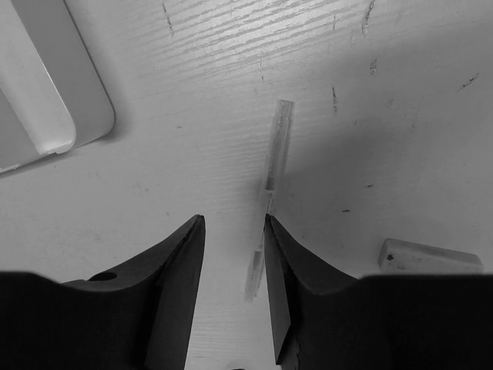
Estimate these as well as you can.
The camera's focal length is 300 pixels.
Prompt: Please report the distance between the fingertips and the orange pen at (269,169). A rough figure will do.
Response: 0.06 metres

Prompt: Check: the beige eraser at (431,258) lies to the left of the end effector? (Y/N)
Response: N

